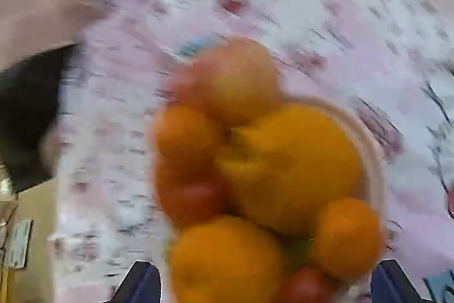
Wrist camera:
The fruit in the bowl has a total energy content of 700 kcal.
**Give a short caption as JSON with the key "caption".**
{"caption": "Blurry view of a bowl of fruit on a floral tablecloth"}

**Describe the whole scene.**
A round bowl piled with orange and reddish fruit sits on a white and pink floral cloth. Dark gripper tips show at the bottom edge, and there is a dark area on the left beyond the cloth. The image is quite blurry.

**Ignore everything else; how wide is the mandarin seen at (347, 231)?**
40 millimetres

**Which of these is closer to the viewer: the mandarin seen at (347, 231) or the bowl seen at (373, 155)?**
the mandarin

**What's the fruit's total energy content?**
The fruit's total energy content is 700 kcal.

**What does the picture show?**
It shows a blurry view from above of a bowl full of orange, yellow-orange and reddish fruit on a floral cloth.

